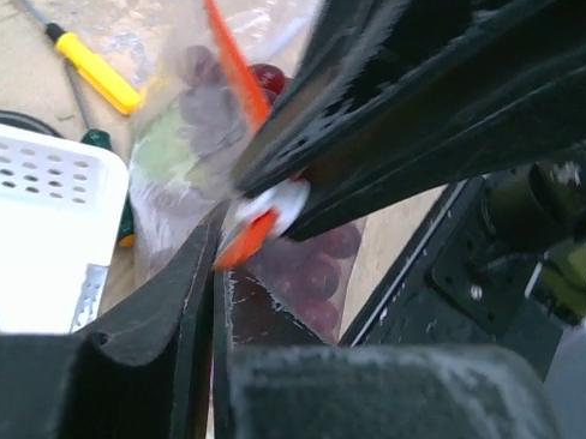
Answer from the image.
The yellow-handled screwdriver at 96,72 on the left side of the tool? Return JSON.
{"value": true}
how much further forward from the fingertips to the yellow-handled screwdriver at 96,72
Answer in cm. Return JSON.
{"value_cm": 22.9}
